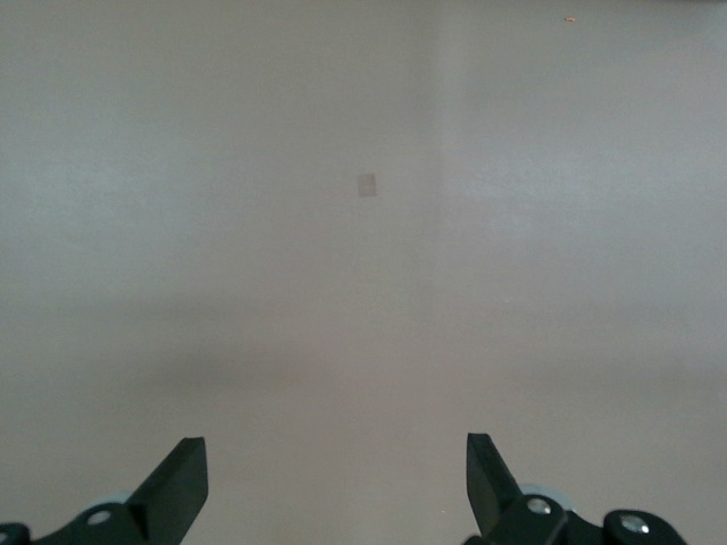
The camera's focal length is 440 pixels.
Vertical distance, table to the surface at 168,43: 0.000 metres
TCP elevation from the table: 0.433 metres
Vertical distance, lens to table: 0.590 metres
